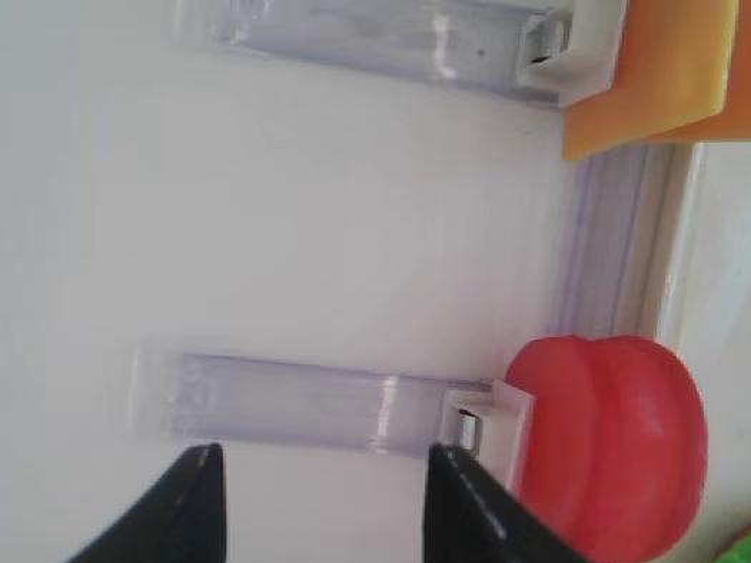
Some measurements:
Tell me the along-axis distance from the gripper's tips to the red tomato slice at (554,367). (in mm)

115 mm.

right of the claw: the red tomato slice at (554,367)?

Yes.

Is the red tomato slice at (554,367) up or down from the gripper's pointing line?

Down.

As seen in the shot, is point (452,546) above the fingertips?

No.

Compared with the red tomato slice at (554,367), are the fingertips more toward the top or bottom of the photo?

Bottom.

